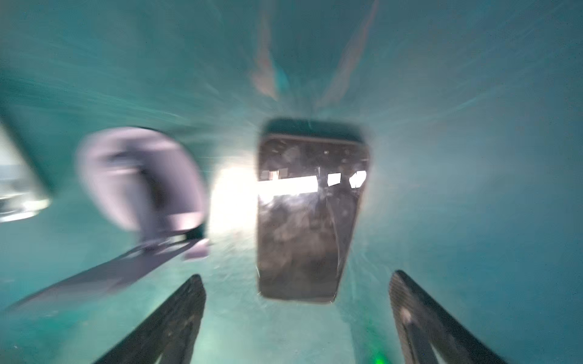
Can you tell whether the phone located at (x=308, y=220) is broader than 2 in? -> yes
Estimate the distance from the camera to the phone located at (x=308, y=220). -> ~5.9 in
